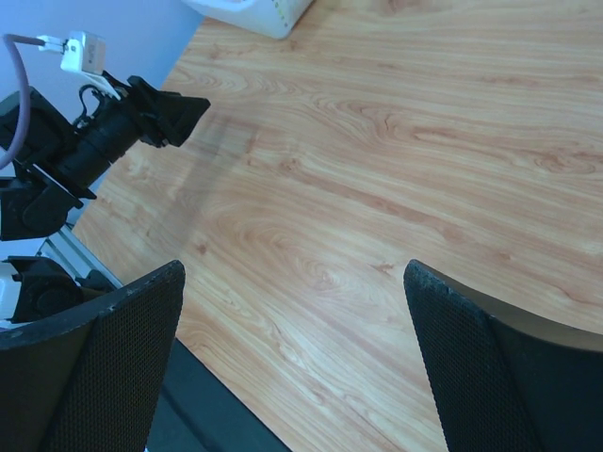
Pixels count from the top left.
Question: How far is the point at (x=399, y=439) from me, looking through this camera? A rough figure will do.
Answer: 31 centimeters.

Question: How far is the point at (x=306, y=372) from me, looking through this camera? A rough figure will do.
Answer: 38 centimeters.

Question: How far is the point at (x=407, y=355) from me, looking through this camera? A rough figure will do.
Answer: 33 centimeters.

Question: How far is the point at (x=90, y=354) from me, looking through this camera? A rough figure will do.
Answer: 8 centimeters.

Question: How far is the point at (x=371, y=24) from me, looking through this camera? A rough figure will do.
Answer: 51 centimeters.

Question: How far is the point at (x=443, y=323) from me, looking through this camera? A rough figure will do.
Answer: 11 centimeters.

